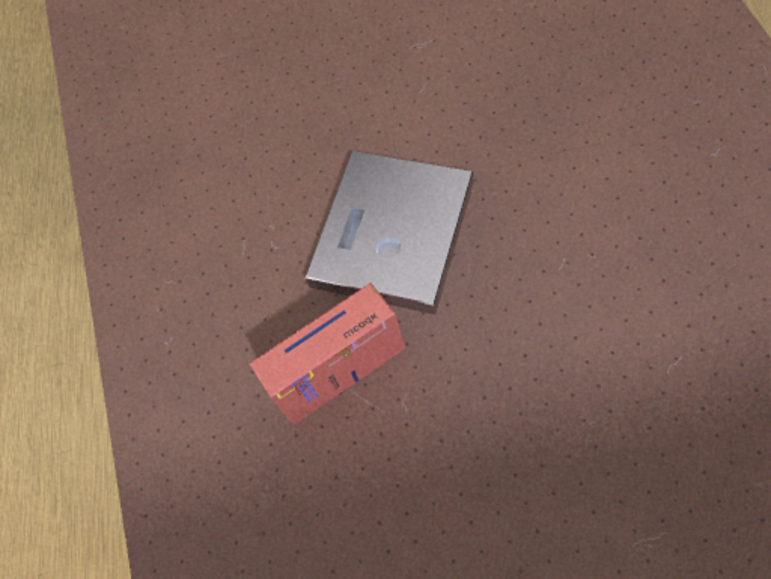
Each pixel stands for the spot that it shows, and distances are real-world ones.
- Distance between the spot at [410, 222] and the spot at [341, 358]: 80 millimeters
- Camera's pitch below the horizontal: 63 deg
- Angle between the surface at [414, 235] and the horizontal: 0 deg
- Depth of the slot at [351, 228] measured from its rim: 9 millimeters
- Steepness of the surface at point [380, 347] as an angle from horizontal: 90 deg
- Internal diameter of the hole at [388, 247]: 11 millimeters
